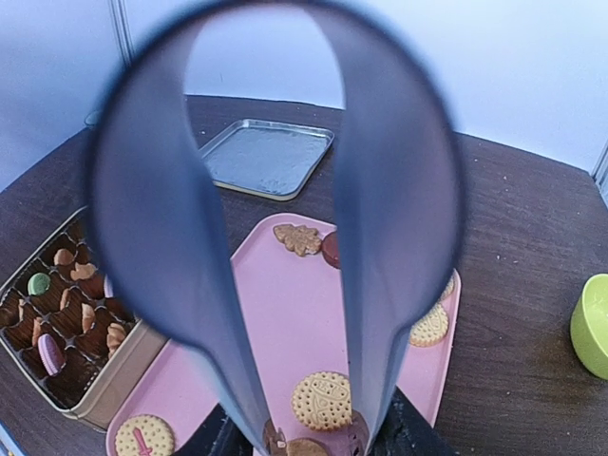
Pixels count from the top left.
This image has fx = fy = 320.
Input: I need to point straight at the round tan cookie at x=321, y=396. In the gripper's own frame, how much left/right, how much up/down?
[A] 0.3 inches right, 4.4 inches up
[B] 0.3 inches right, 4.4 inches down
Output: B
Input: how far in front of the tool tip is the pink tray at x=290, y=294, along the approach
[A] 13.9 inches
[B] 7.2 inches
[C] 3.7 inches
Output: B
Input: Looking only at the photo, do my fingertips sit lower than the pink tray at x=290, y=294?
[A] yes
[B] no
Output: A
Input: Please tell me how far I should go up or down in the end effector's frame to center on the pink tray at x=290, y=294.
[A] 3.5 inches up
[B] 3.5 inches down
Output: B
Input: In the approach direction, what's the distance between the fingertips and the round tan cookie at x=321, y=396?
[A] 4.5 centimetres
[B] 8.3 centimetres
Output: B
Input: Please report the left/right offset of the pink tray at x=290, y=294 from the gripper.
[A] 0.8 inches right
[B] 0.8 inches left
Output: B
